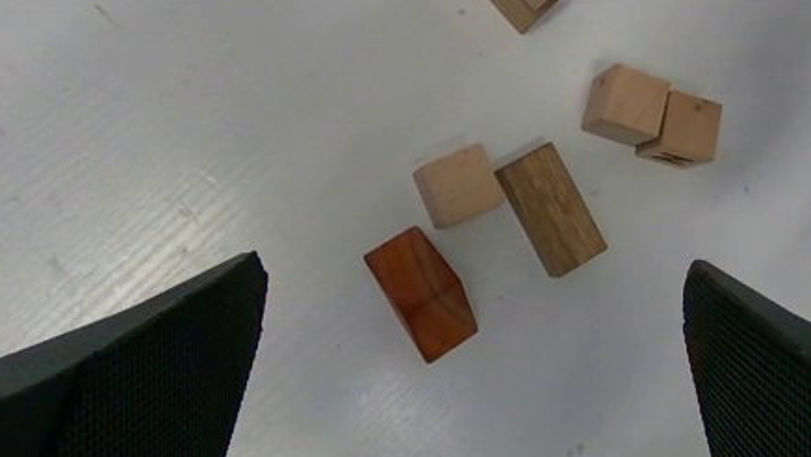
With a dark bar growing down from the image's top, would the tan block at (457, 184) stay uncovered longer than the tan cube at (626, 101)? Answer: Yes
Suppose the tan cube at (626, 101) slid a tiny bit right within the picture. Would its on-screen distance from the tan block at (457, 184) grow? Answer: Yes
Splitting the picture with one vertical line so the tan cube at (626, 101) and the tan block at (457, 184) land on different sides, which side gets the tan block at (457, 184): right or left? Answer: Left
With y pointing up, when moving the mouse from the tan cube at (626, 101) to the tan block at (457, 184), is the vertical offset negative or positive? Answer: Negative
